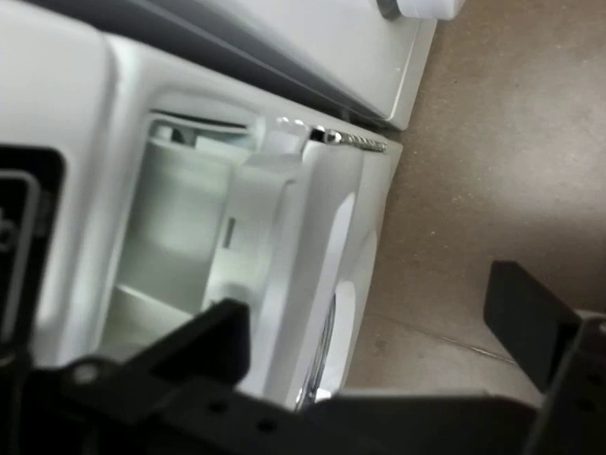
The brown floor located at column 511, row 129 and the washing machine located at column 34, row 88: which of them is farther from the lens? My answer is the brown floor.
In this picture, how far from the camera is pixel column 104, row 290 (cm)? Depth: 13.8 centimeters.
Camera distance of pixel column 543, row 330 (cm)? Its depth is about 13.8 centimeters.
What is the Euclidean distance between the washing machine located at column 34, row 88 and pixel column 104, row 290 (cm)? Around 6.1 centimeters, point to point.
